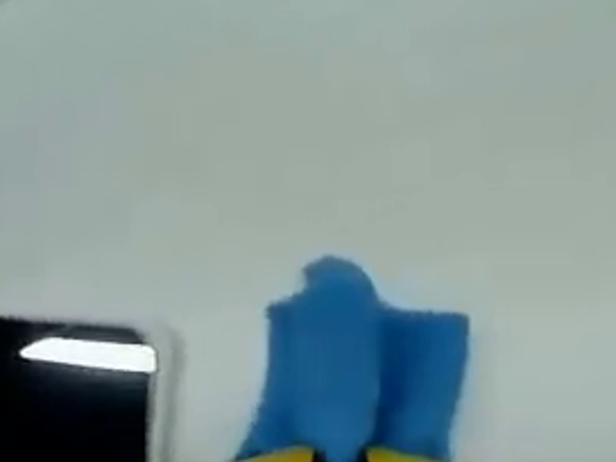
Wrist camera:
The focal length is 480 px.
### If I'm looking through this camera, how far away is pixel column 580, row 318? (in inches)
5.6 in

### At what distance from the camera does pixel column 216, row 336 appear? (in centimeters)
17.8 cm

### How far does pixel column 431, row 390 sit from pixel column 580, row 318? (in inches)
2.7 in

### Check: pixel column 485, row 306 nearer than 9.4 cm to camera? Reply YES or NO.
NO

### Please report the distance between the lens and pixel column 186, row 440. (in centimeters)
16.2 cm

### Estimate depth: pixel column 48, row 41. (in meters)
0.329 m

